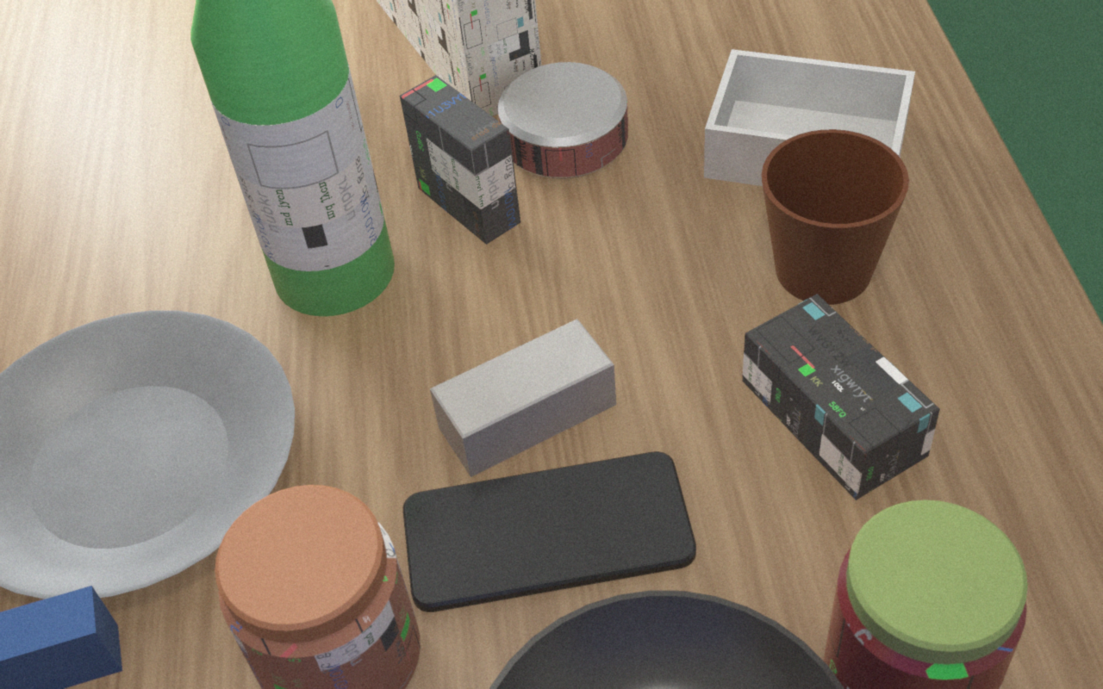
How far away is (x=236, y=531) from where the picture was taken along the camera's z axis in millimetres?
589

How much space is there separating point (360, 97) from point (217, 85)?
0.264 m

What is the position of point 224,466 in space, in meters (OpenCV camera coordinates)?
(-0.180, 0.067, 0.730)

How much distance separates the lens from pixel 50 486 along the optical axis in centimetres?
73.0

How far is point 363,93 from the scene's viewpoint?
0.941 metres

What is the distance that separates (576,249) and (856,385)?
21.5cm

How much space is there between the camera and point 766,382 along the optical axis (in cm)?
71.9

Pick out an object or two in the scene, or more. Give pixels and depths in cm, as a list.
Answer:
- box [462,158]: 78.9 cm
- jar [317,593]: 56.5 cm

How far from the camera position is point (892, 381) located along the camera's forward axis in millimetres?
685

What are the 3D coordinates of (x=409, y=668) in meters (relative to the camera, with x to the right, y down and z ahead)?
(-0.068, 0.155, 0.631)

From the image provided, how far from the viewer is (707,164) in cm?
84.8

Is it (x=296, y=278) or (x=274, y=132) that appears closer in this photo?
(x=274, y=132)

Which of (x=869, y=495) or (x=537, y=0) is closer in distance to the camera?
(x=869, y=495)

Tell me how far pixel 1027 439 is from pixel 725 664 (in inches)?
8.56

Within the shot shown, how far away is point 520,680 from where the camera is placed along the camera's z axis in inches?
23.93

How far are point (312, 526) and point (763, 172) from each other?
32.9cm

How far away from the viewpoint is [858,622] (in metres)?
0.554

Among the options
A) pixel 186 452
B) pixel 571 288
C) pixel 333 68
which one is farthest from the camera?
pixel 571 288
